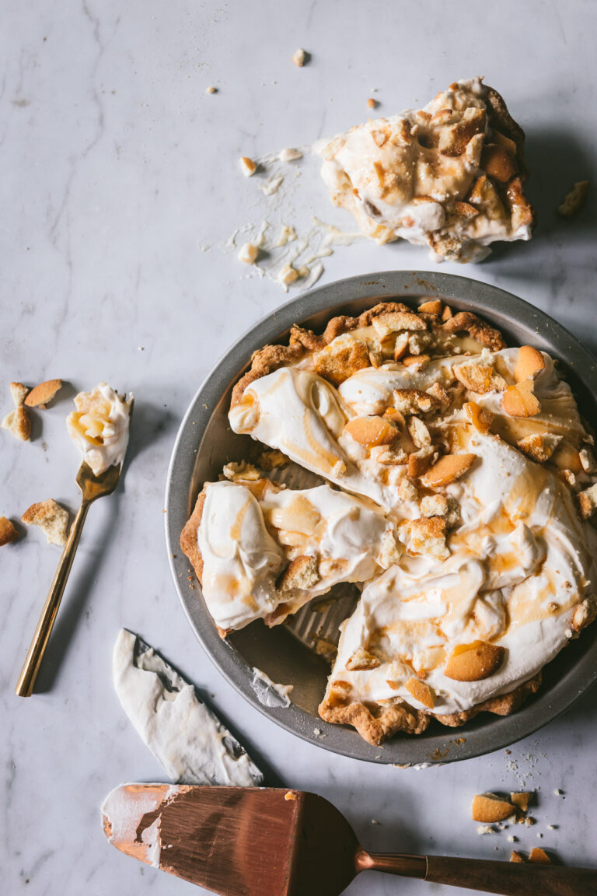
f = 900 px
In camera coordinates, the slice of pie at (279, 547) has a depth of 42 centimetres.
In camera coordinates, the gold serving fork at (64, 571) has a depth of 49 centimetres.
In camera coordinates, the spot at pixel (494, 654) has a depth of 41 centimetres.
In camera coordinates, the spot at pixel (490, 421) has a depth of 41 centimetres.
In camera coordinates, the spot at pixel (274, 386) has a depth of 42 centimetres.
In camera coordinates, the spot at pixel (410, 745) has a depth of 43 centimetres.
